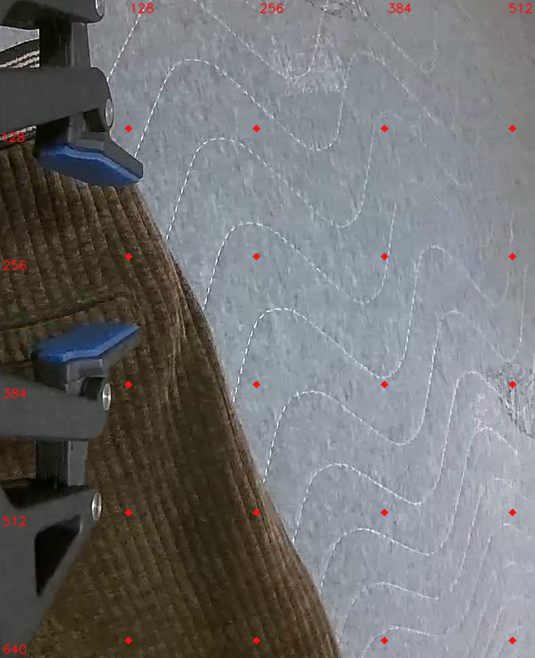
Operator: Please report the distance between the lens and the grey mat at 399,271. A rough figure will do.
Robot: Approximately 0.36 m.
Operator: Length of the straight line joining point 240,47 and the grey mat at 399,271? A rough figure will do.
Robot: Around 0.20 m.
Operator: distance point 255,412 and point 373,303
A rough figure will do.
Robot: Approximately 0.11 m.
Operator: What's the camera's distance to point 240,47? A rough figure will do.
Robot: I'd estimate 0.30 m.
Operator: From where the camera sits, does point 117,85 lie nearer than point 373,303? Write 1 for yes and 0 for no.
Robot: 1
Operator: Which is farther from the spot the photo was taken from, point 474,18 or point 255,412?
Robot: Point 474,18 is deeper.
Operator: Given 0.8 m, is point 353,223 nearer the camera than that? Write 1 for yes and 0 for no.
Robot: 1
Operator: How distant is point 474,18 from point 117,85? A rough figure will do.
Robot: The distance is about 0.43 m.
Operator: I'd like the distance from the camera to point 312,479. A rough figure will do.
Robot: Roughly 0.32 m from the viewpoint.
